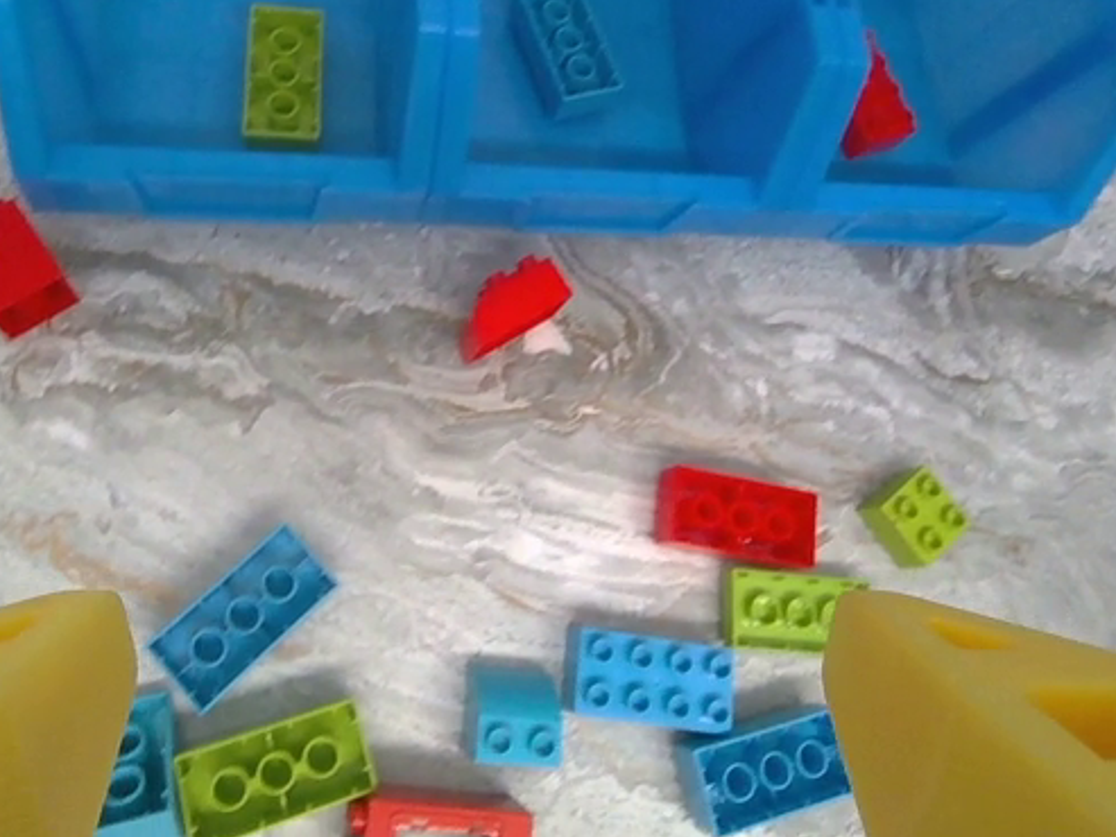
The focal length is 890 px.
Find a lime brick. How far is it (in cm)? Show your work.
Pixel: (775, 609)
Edges: (791, 651), (797, 572)
Span in pixels = √((797 − 791)² + (651 − 572)²) = 79 px
Physical span ≈ 3.2 cm
Depth = focal length × physical span ÷ span in pixels = 890 × 3.2 ÷ 79 = 36.1 cm
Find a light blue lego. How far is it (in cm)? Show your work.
Pixel: (281, 582)
Edges: (174, 678), (314, 556)
Span in pixels = √((314 − 174)² + (678 − 556)²) = 186 px
Physical span ≈ 6.3 cm
Depth = focal length × physical span ÷ span in pixels = 890 × 6.3 ÷ 186 = 30.1 cm
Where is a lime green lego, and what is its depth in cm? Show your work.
Pixel: (915, 519)
Edges: (884, 543), (948, 493)
Span in pixels = √((948 − 884)² + (543 − 493)²) = 81 px
Physical span ≈ 3.6 cm
Depth = focal length × physical span ÷ span in pixels = 890 × 3.6 ÷ 81 = 39.6 cm
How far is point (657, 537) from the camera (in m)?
0.369
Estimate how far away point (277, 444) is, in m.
0.359
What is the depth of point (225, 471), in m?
0.352
